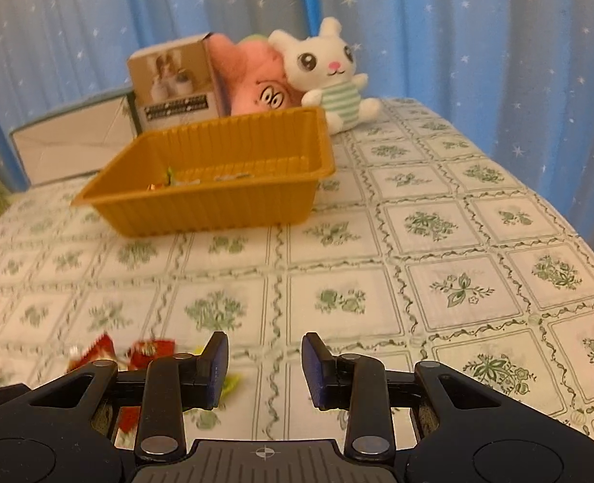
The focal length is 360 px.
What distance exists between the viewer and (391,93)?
2.350 ft

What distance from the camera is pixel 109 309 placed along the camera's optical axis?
0.29 meters

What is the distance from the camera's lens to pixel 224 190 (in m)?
0.32

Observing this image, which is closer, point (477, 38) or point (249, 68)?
point (249, 68)

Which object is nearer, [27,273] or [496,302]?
[496,302]

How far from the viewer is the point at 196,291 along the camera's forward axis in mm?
304

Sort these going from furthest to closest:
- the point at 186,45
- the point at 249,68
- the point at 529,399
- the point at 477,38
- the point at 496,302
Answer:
the point at 477,38, the point at 249,68, the point at 186,45, the point at 496,302, the point at 529,399

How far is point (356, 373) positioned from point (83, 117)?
0.62m

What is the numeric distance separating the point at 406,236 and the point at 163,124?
43.9 cm

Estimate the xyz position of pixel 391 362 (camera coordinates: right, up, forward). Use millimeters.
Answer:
(64, -80, 228)

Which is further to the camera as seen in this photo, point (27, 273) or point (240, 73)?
point (240, 73)

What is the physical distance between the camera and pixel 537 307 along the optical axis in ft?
0.79

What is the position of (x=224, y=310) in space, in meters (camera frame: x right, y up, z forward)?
(-0.058, -0.056, 0.284)

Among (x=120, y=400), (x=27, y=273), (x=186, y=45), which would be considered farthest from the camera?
(x=186, y=45)

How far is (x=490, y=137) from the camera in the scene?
30.27 inches

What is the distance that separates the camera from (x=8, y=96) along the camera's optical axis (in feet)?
3.02

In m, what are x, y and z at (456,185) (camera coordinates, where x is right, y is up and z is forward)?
(0.188, 0.066, 0.392)

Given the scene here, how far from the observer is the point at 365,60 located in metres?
0.68

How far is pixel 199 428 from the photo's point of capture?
200mm

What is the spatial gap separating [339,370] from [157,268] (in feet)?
0.92

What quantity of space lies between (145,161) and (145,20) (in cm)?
57.8

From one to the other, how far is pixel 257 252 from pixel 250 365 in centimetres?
12.5

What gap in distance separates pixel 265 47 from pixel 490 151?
1.961 feet
